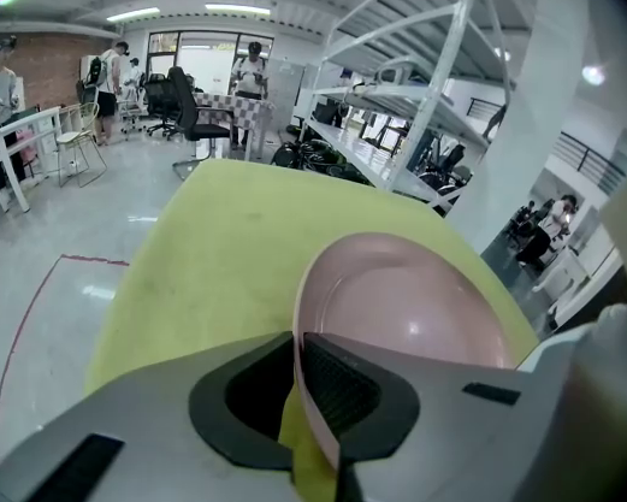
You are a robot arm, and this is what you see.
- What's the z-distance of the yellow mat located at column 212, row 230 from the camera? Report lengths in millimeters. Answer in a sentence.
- From the lens, the yellow mat located at column 212, row 230 is about 180 millimeters away.
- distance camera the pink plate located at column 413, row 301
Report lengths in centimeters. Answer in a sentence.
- The pink plate located at column 413, row 301 has a depth from the camera of 16.5 centimeters.
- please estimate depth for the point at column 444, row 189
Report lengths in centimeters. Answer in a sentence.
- Measured from the camera, the point at column 444, row 189 is 113.7 centimeters away.
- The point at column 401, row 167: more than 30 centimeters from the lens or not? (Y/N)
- Y
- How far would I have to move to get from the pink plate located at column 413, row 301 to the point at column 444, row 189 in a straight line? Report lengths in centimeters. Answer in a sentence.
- The distance of the pink plate located at column 413, row 301 from the point at column 444, row 189 is about 138.2 centimeters.
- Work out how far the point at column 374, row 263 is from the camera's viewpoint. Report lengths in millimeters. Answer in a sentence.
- The camera is separated from the point at column 374, row 263 by 169 millimeters.
